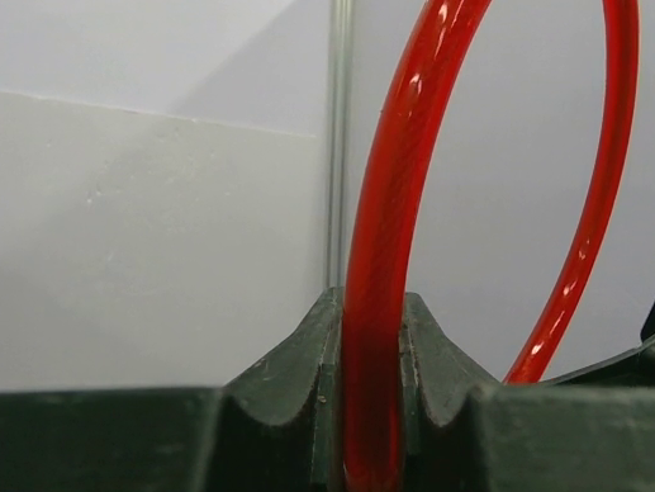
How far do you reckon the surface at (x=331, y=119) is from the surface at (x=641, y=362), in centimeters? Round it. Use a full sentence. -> The distance from the surface at (x=331, y=119) to the surface at (x=641, y=362) is 90 centimetres.
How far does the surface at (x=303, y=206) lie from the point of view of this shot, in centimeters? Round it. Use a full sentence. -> The range from the camera to the surface at (x=303, y=206) is 102 centimetres.
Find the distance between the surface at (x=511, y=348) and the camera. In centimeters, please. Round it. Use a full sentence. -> The camera depth at the surface at (x=511, y=348) is 83 centimetres.
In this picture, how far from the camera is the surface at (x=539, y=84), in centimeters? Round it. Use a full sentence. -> The estimated depth of the surface at (x=539, y=84) from the camera is 78 centimetres.
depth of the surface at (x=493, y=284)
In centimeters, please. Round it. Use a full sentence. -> The surface at (x=493, y=284) lies at roughly 85 centimetres from the camera.
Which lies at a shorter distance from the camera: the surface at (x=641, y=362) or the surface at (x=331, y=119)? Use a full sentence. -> Comparing how far the surface at (x=641, y=362) and the surface at (x=331, y=119) are from the camera, the nearer is the surface at (x=641, y=362).
